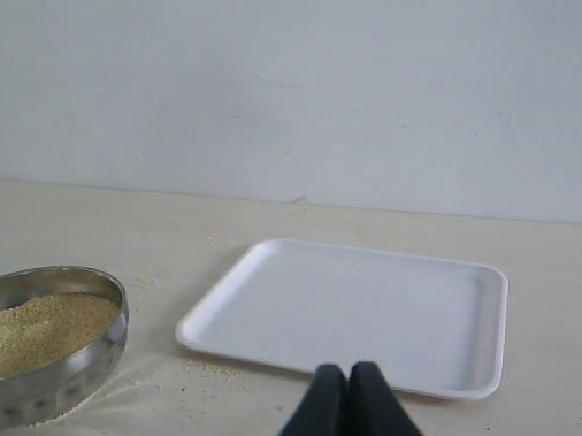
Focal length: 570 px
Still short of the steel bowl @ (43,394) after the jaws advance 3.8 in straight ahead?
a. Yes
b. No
a.

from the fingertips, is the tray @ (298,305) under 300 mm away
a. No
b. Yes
a.

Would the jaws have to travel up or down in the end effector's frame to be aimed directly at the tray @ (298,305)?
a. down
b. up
a.

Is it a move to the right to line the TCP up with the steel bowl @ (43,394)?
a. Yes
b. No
b.

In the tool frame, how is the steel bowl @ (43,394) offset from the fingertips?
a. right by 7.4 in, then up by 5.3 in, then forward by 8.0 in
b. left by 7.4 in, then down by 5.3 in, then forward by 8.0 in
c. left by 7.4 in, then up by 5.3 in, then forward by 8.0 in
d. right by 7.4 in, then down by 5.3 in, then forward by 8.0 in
b.

